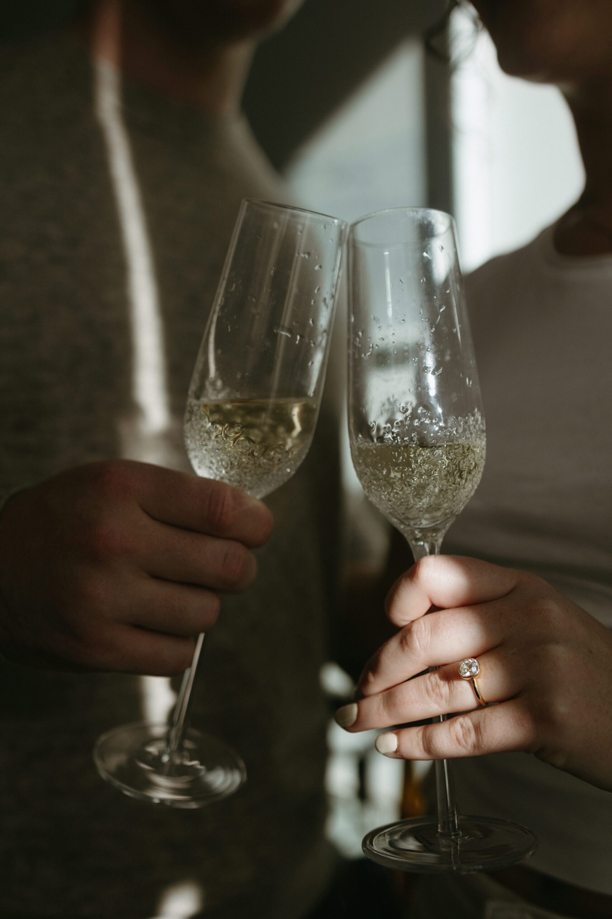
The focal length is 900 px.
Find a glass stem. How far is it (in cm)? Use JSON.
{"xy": [442, 764], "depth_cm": 31.3}
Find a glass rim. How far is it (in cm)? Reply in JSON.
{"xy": [295, 209], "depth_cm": 36.8}
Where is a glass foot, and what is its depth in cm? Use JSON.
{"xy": [449, 850], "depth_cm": 29.9}
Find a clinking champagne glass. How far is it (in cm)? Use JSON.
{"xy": [417, 460], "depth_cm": 31.8}
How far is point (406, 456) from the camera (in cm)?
31.9
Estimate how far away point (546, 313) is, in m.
0.458
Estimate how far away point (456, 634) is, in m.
0.299
